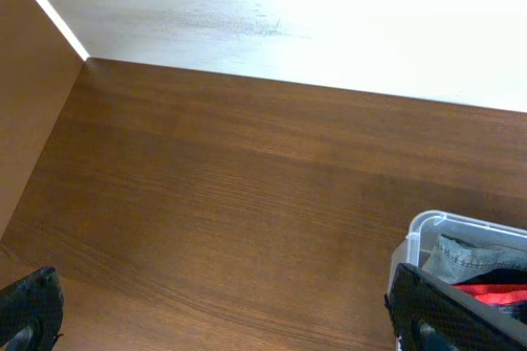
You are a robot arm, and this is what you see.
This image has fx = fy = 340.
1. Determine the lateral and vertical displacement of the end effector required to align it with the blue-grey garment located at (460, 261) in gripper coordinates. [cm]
right: 26.2, down: 19.7
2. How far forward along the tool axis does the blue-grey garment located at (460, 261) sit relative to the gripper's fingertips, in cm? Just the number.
22.6
